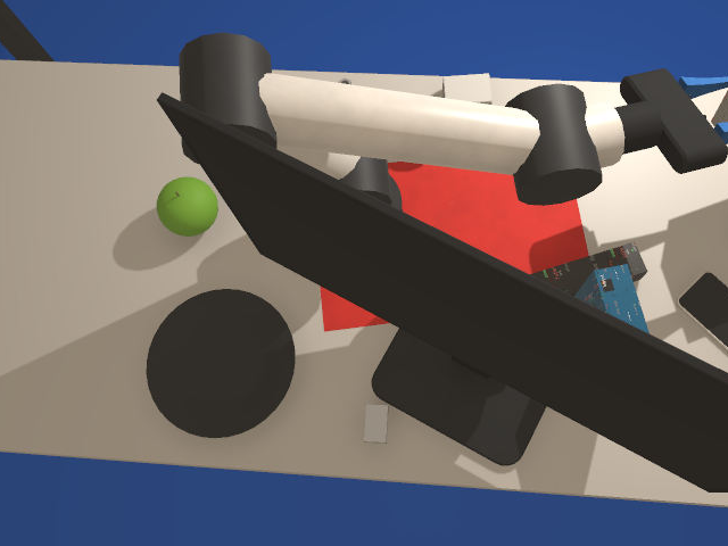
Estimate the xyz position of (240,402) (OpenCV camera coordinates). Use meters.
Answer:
(-0.165, 0.173, 0.956)

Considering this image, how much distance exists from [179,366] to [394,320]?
0.322 m

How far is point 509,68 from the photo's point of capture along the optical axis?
2131 mm

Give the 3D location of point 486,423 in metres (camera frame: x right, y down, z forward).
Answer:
(0.159, 0.196, 0.915)

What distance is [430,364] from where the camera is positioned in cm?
94.5

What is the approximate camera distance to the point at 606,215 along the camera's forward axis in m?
0.998

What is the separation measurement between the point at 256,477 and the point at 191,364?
0.942m

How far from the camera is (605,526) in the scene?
5.659 feet

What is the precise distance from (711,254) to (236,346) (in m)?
0.671

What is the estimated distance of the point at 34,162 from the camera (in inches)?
43.22

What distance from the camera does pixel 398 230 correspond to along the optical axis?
540 millimetres

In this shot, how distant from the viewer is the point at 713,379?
1.546ft

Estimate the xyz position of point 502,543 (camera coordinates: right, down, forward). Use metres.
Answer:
(0.340, 0.665, 1.733)

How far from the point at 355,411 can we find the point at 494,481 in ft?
0.660

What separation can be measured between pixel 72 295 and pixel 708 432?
838 mm

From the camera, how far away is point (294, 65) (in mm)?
2193

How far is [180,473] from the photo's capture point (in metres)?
1.849

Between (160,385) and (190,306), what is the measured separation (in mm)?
112
